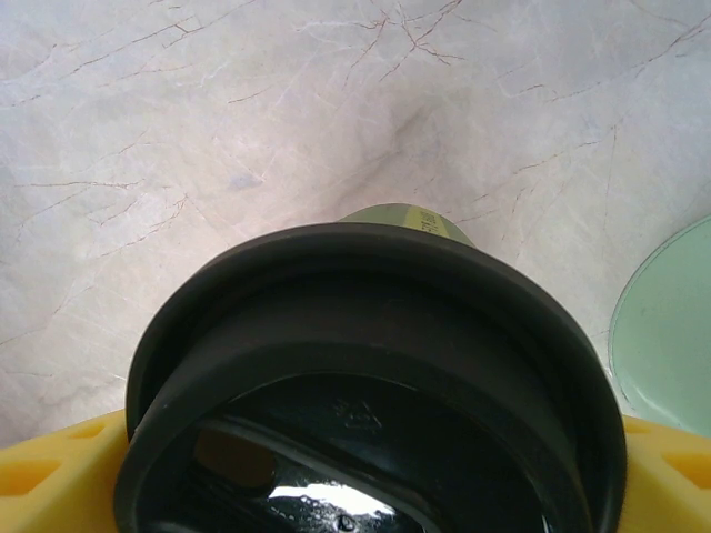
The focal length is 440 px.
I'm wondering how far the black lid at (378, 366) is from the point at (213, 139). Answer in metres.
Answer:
0.147 m.
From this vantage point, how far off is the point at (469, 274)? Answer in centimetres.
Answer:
6.0 cm.
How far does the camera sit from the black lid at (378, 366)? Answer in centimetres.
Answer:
5.3 cm.
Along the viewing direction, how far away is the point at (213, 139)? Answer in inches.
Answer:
6.8 in.
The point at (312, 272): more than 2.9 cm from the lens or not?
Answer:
Yes.
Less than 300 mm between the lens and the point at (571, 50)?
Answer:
Yes.
